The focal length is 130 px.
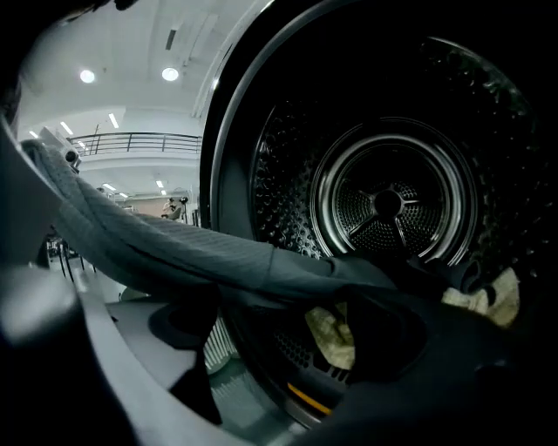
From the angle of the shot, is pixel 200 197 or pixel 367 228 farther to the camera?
pixel 367 228

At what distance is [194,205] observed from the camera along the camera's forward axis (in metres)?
3.75

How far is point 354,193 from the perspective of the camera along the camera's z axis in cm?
45.3

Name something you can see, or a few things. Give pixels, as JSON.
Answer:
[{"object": "grey garment", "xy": [173, 253]}]

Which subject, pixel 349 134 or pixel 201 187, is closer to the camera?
pixel 201 187

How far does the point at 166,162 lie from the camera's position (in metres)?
3.31

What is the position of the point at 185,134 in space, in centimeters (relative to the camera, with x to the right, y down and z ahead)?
(-338.1, -307.6, 366.5)

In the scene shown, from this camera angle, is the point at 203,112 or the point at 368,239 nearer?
the point at 368,239

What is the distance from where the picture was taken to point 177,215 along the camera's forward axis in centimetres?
256.5

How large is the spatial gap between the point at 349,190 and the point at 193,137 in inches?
216.93

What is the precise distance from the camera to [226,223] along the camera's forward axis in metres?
0.21

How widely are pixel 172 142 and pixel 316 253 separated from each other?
550.6cm

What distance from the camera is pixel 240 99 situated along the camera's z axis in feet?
0.38

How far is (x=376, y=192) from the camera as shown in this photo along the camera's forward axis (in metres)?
0.39

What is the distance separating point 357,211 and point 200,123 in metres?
6.12

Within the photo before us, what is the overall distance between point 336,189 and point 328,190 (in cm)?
3.2

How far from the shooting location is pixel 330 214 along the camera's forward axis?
52.3 centimetres

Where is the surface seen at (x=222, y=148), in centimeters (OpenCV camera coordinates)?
(-7.4, -9.4, 15.4)
